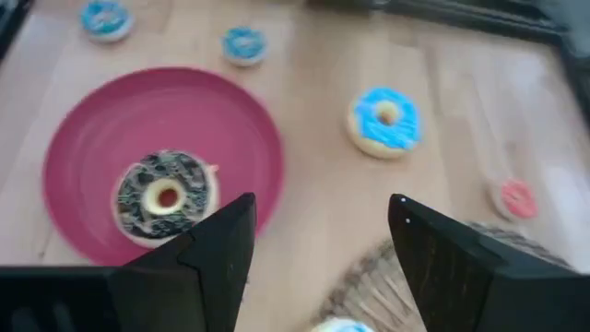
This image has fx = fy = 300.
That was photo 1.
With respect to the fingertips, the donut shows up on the left side of the frame.
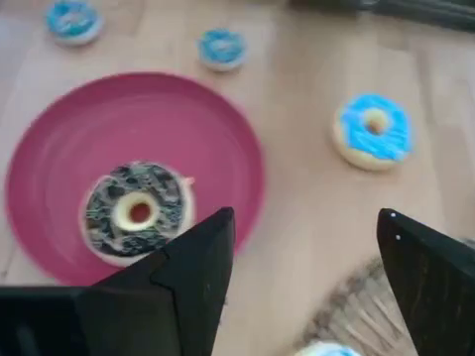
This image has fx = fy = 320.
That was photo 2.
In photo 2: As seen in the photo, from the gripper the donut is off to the left.
